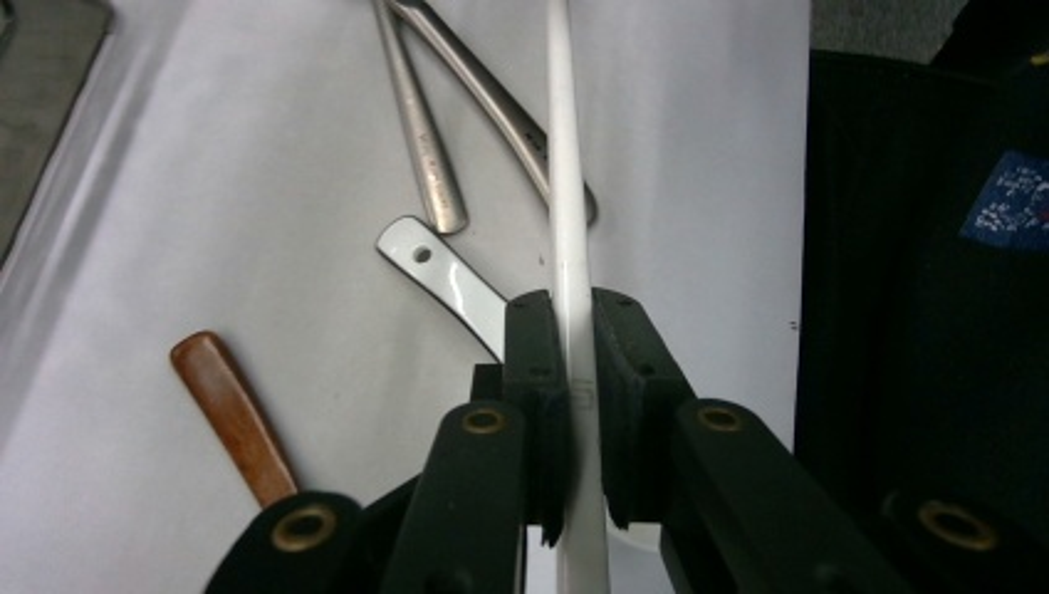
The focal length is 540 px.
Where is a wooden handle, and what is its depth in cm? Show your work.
Location: (201, 357)
Edges: (216, 430), (256, 405)
Size in pixels = sqrt((256 - 216)^2 + (430 - 405)^2) = 47 px
Actual size: about 1.3 cm
Distance from the camera = focal length * actual size / size in pixels = 540 * 1.3 / 47 = 14.9 cm
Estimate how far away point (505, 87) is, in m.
0.20
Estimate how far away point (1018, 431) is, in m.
0.17
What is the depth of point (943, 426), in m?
0.18
